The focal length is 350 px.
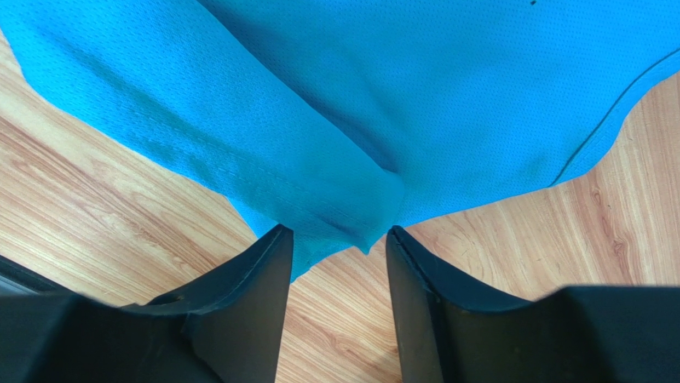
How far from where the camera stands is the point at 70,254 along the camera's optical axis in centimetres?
17.5

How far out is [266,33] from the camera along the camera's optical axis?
130 mm

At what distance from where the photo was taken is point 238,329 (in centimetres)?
7.4

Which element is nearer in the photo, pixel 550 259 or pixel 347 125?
pixel 347 125

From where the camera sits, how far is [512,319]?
0.043 metres

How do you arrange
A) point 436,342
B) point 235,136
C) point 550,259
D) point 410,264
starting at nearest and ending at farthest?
point 436,342 < point 410,264 < point 235,136 < point 550,259

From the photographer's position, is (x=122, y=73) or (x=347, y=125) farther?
(x=347, y=125)

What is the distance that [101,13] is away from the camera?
0.317ft

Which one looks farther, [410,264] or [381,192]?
[381,192]

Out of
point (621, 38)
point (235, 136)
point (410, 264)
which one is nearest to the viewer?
point (410, 264)

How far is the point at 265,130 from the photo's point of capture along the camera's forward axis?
12.4cm

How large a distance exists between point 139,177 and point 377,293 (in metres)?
0.146

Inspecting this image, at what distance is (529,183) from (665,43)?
0.259 ft

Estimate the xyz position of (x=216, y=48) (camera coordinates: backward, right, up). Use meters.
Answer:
(-0.109, -0.039, 0.045)

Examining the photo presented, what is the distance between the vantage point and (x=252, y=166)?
0.432 ft

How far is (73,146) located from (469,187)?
0.179m

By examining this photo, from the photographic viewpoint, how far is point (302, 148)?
132mm

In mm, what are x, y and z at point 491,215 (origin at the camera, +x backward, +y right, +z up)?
(-194, 83, -13)

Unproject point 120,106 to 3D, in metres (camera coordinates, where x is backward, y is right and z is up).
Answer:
(-0.111, -0.070, 0.027)

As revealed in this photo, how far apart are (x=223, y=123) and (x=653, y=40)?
0.591 ft

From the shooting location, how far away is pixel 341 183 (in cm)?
14.4

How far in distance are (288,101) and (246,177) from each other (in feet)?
0.110

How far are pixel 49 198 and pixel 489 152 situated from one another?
0.204m
